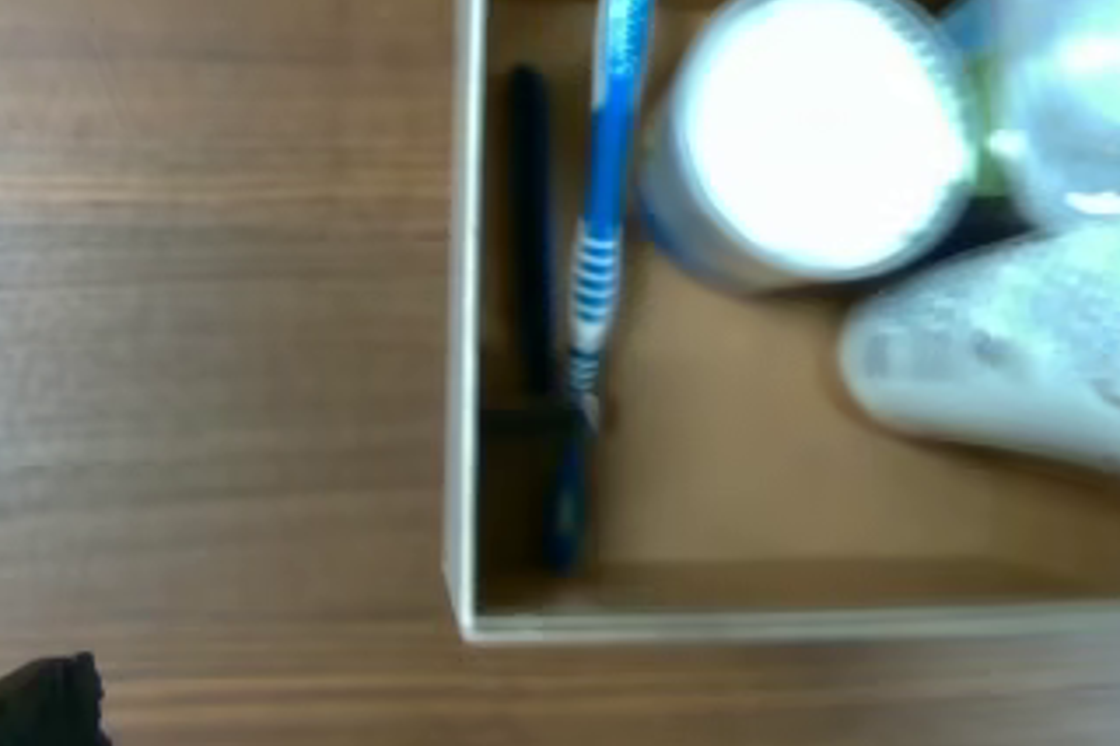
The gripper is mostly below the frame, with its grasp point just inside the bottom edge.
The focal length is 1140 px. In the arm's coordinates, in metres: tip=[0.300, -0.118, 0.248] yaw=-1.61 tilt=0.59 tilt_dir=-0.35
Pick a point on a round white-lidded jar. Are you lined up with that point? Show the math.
Round white-lidded jar: at (806, 173)
Going straight down, the gripper lands at: (483, 507)
Gap right in the picture ≈ 0.075 m
Gap up in the picture ≈ 0.090 m
Picture right, in the arm's axes = (cos(yaw), sin(yaw)) = (cos(-1.61), sin(-1.61)) = (-0.039, -0.999)
Picture up, in the arm's axes = (-sin(yaw), cos(yaw)) = (0.999, -0.039)
Move = gap right × picture right + gap up × picture up = 0.075 × (-0.039, -0.999) + 0.090 × (0.999, -0.039) = (0.087, -0.078) m
Target = tip + move = (0.300, -0.118) + (0.087, -0.078) = (0.387, -0.196) m
Distance to move = √(0.087² + (-0.078)²) = 0.117 m
Lined up (within 0.02 m)? 0.117 ≥ 0.02, so no
